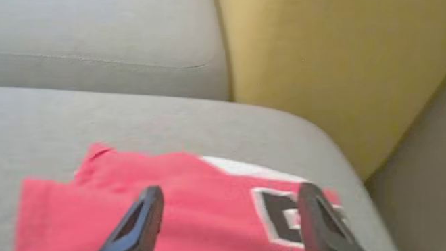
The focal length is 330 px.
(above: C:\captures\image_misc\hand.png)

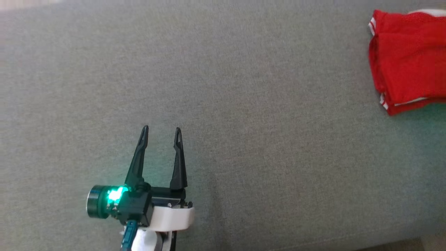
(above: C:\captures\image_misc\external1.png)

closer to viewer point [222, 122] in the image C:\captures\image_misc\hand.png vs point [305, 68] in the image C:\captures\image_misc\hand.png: Point [222, 122] in the image C:\captures\image_misc\hand.png
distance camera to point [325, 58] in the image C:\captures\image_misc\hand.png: 45cm
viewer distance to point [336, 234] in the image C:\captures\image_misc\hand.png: 8cm
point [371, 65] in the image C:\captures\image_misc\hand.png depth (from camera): 46cm
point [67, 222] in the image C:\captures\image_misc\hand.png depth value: 18cm
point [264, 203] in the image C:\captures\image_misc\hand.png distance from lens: 21cm
